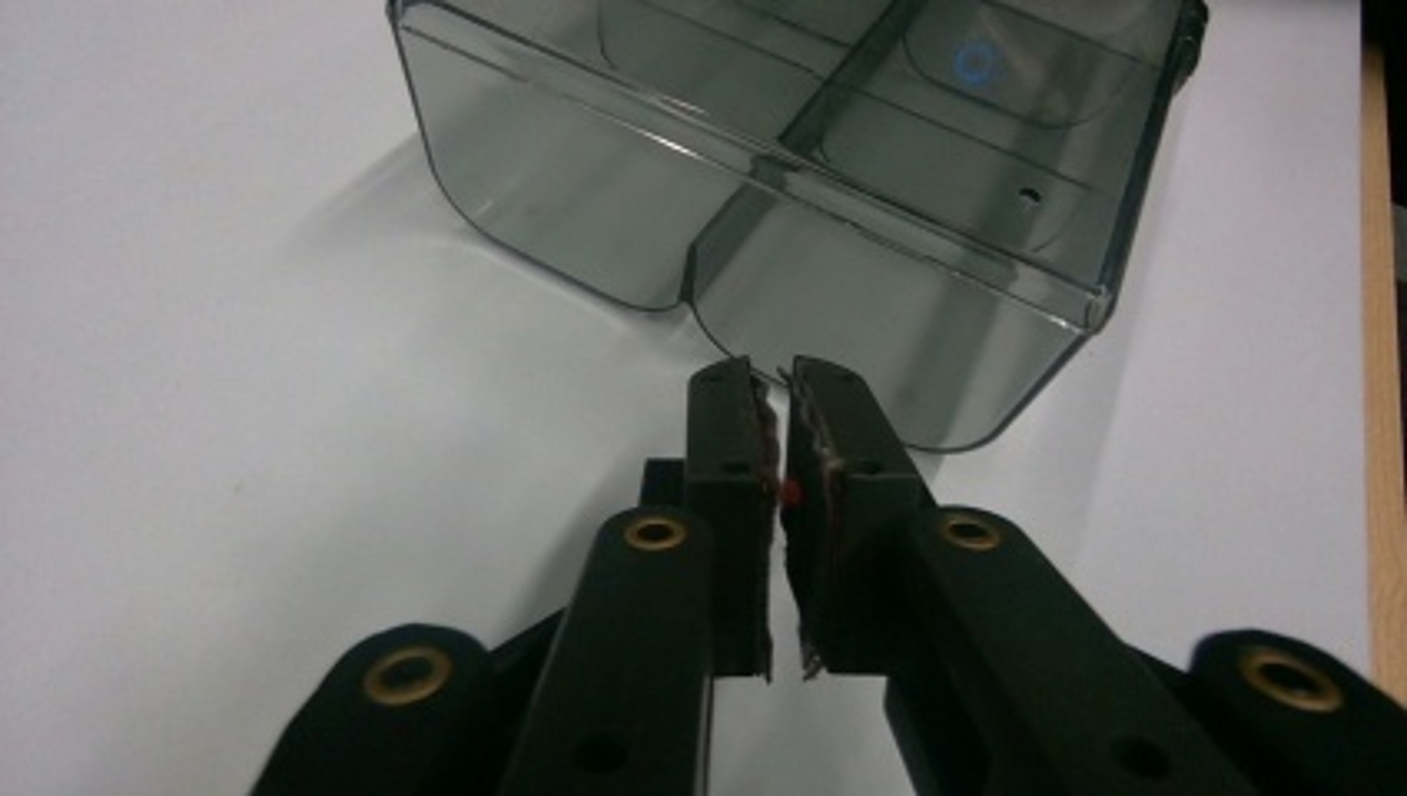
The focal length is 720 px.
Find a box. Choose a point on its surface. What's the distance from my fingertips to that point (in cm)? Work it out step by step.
Where the fingertips would meet: pixel (768, 439), depth: about 11.2 cm
Box: pixel (798, 164), depth: about 10.1 cm
Forward = object depth - fingertip depth = 10.1 - 11.2 = -1.1 cm
Right of the fingertips: about 0.3 cm
Down from the fingertips: about -3.9 cm
Straight-line distance = sqrt(forward^2 + right^2 + down^2) = sqrt((-1.1)^2 + 0.3^2 + (-3.9)^2) = 4.1 cm
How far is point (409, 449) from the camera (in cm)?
12.4
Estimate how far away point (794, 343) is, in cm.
13.0
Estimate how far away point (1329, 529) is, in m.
0.136
